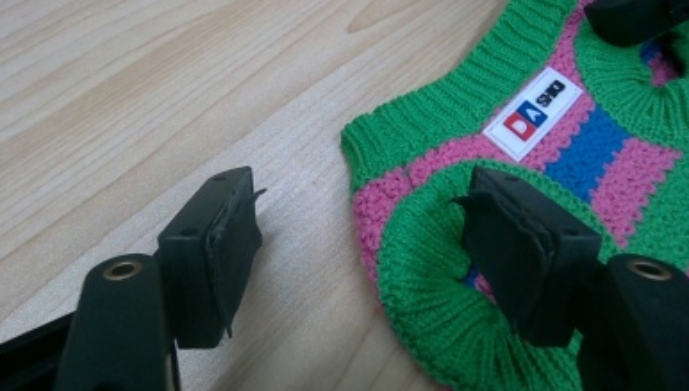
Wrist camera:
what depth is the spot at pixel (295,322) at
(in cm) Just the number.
9.7

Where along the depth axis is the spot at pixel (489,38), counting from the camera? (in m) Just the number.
0.137

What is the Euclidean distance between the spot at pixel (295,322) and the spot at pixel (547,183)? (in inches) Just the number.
3.2

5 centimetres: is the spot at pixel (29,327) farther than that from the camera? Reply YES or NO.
YES

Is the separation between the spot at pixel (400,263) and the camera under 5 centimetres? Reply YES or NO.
NO

